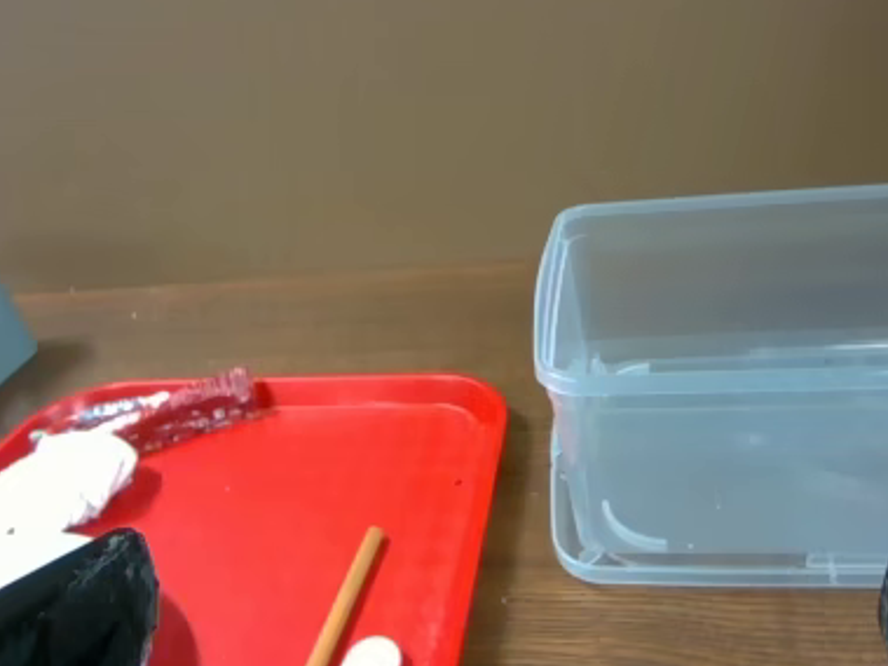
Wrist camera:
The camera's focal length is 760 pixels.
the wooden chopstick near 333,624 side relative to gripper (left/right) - left
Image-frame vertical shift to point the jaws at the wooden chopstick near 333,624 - down
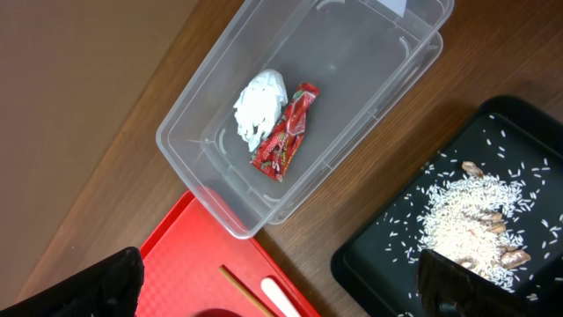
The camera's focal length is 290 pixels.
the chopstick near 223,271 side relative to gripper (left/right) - left
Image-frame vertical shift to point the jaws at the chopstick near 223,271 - down
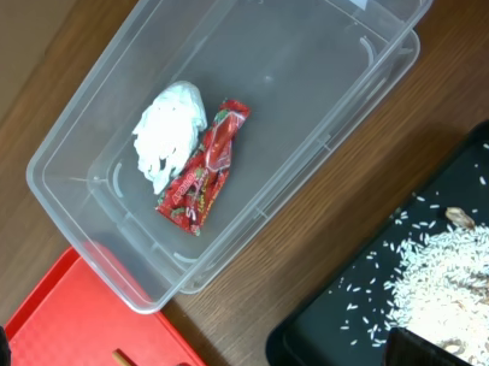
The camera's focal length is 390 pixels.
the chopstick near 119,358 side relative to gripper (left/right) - left
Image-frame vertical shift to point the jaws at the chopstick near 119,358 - down
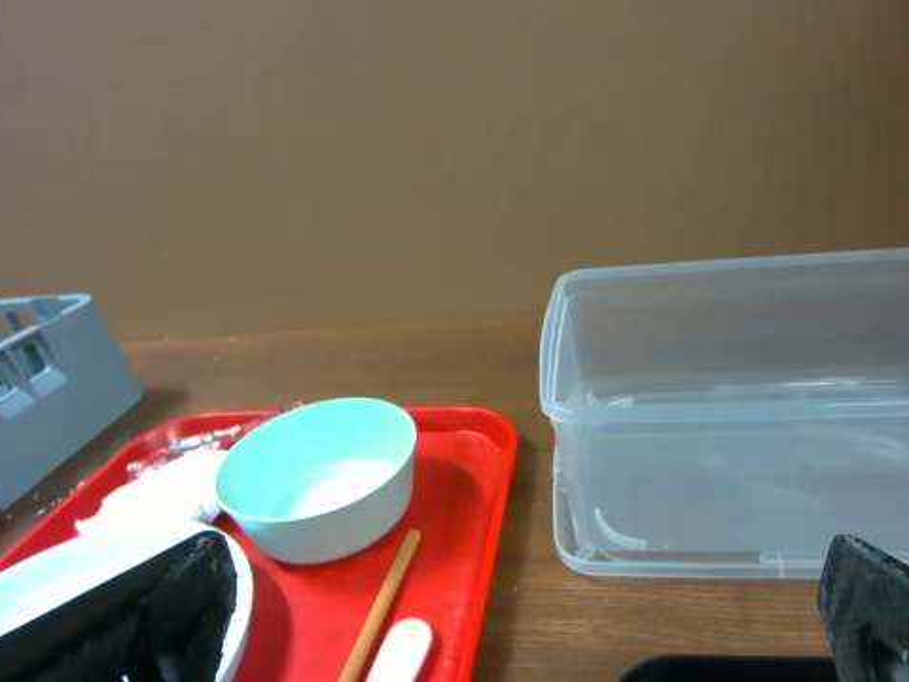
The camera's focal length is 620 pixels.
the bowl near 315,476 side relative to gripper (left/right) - left
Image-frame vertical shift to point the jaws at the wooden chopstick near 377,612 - down
